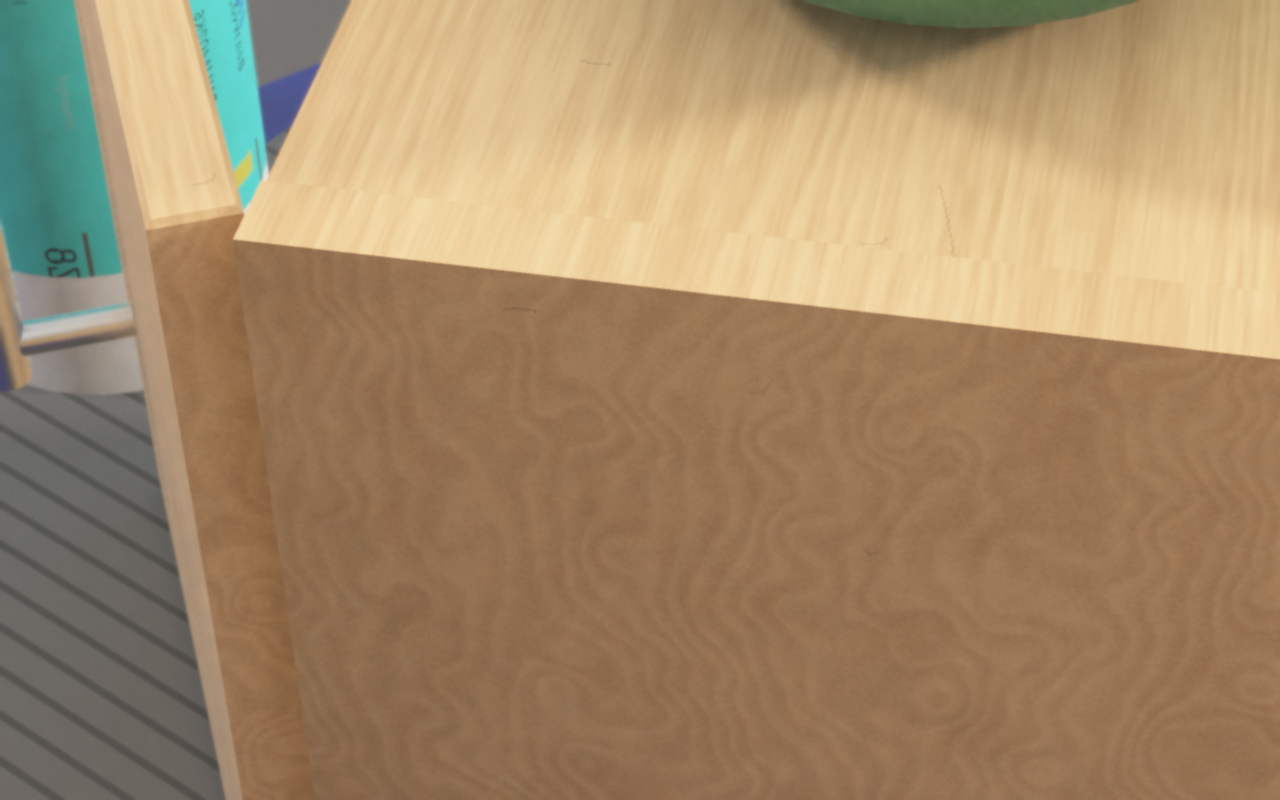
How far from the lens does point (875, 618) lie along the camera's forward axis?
0.456 meters

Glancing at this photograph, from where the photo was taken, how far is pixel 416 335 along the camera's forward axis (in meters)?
0.437

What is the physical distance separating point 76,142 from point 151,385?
138 mm

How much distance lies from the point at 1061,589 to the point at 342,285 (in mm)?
112

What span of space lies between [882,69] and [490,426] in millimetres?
79

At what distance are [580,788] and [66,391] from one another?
34.9 centimetres

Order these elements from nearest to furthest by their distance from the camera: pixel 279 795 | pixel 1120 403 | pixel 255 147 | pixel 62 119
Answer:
1. pixel 1120 403
2. pixel 279 795
3. pixel 62 119
4. pixel 255 147

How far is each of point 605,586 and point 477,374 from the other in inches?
1.71

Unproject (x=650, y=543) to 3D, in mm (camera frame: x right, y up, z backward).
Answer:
(2, -21, -456)

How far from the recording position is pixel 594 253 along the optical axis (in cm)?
42.8

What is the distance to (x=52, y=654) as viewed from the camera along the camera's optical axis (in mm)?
741

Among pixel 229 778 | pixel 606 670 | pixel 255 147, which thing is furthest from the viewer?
pixel 255 147

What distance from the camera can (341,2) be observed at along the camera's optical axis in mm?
2346

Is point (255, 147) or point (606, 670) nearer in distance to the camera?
point (606, 670)

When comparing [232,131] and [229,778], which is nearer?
[229,778]

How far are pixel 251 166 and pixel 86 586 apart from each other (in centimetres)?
11.9

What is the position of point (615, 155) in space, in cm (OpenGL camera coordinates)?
(-0.4, 3.5, -44.5)

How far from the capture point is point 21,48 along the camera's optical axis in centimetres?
73.5

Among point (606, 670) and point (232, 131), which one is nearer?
point (606, 670)

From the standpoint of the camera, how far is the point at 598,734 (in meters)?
0.487

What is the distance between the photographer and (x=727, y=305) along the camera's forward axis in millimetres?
421

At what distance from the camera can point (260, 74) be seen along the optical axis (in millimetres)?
2280

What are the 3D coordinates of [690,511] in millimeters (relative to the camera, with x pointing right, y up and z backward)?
(7, -16, -449)
